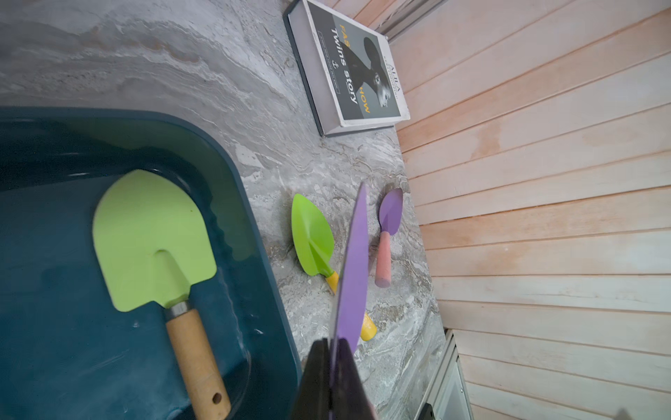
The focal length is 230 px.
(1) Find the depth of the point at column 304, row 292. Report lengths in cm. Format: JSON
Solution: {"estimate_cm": 30}
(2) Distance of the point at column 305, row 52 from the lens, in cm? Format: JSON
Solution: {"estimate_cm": 34}
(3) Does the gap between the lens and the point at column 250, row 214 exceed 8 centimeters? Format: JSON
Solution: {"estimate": true}
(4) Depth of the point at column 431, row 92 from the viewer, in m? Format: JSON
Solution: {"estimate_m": 0.55}
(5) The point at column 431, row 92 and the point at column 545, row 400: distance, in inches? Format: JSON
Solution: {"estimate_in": 28}
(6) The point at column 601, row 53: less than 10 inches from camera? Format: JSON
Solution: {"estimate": false}
